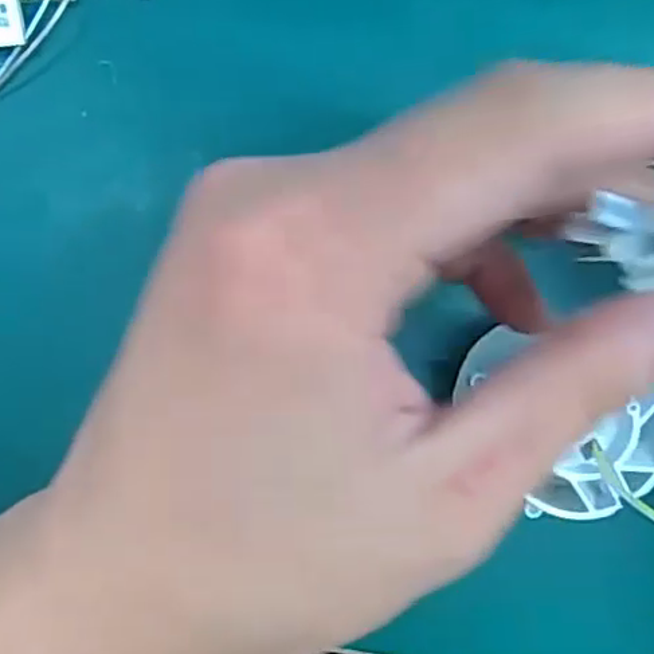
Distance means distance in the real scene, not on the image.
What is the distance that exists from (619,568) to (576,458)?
0.060 metres

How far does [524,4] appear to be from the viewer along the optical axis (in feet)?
0.732

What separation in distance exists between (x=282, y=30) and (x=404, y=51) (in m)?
0.037

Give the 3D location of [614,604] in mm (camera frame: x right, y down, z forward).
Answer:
(90, 87, 245)

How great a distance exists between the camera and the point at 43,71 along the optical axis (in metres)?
0.208

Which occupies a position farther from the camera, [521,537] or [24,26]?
[521,537]

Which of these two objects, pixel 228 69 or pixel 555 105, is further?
pixel 228 69

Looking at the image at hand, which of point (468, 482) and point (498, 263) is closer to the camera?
point (468, 482)

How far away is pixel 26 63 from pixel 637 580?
0.240 meters

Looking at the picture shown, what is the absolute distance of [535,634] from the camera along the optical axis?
237mm

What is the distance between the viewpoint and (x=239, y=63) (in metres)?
0.218

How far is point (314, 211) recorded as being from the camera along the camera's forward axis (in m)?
0.109

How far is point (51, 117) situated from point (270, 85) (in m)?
0.063

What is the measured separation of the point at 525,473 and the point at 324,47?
5.62 inches

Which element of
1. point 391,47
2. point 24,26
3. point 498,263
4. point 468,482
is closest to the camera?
point 468,482

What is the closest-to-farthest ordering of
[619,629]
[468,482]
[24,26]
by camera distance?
1. [468,482]
2. [24,26]
3. [619,629]

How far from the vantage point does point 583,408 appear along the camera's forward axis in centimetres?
13.5

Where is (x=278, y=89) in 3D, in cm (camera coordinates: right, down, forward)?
(-1.4, -7.0, 22.2)

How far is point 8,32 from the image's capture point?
20.1cm

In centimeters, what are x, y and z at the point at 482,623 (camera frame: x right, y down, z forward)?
(4.7, 8.9, 23.3)

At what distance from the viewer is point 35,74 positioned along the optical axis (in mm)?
207

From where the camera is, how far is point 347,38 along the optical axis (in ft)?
0.724

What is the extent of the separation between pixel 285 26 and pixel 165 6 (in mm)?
34
